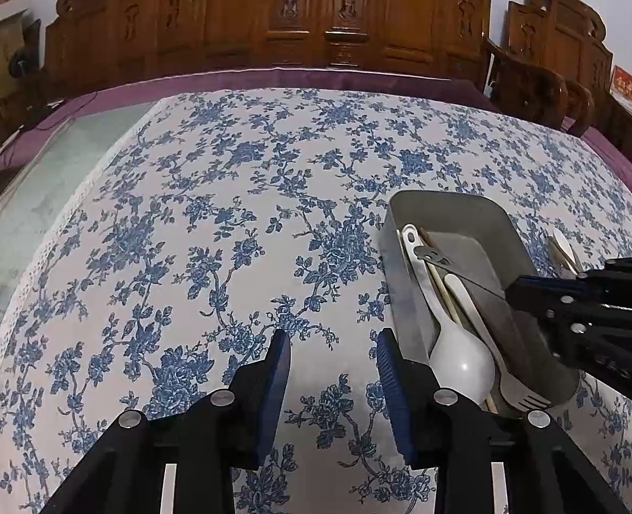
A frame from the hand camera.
Input: Range to the spot at pixel x=522, y=268?
1: 13.0 cm
2: 23.7 cm
Output: 2: 23.7 cm
Input: Estimate the distance that separates the spot at pixel x=95, y=95 and the spot at pixel x=522, y=268.
1: 158.3 cm
2: 78.3 cm
3: 38.7 cm
4: 320.1 cm
Output: 1: 158.3 cm
Input: From where this photo was taken, how far away is the spot at pixel x=338, y=129?
1: 83.4 cm
2: 46.2 cm
Output: 2: 46.2 cm
Input: which one closer to camera, the spot at pixel x=553, y=203 or the spot at pixel x=95, y=95?
1: the spot at pixel x=553, y=203
2: the spot at pixel x=95, y=95
Output: 1: the spot at pixel x=553, y=203
Input: How far back from the lens is the spot at pixel x=252, y=240?
1: 30.3 cm
2: 58.6 cm
Output: 1: 30.3 cm
Input: What distance separates the spot at pixel x=103, y=379 from the camera?
1: 34.7 cm
2: 20.1 cm
3: 11.6 cm
Output: 2: 20.1 cm
Input: Compute the depth of the spot at pixel x=178, y=391 in camera coordinates.
1: 4.8 cm
2: 2.3 cm
3: 9.9 cm
4: 20.3 cm
Output: 4: 20.3 cm
